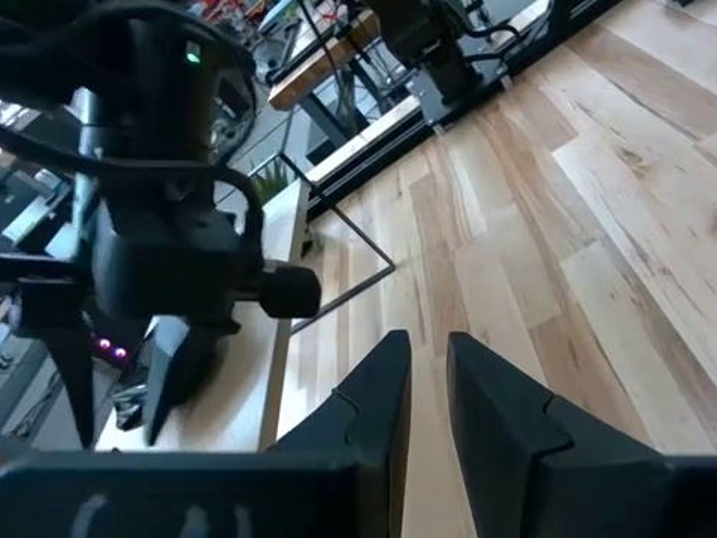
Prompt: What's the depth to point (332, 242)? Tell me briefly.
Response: 27.3 inches or so.

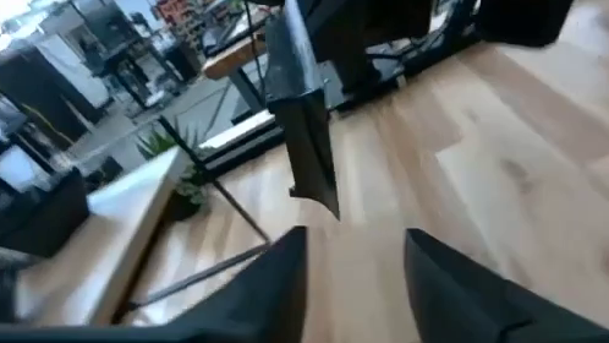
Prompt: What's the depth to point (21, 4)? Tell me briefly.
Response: 158.1 inches or so.

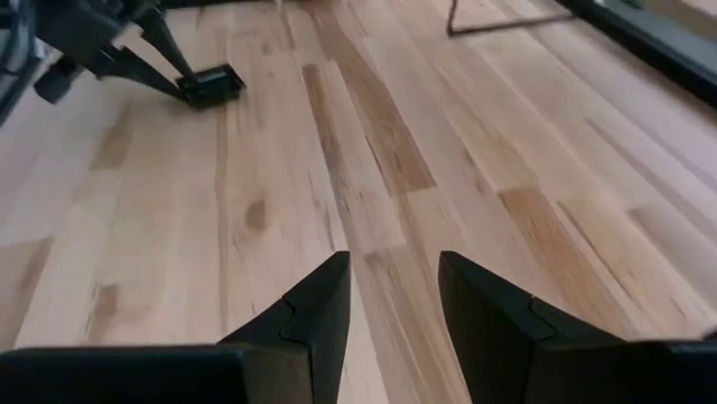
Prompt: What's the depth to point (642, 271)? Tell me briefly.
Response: 10.1 inches or so.

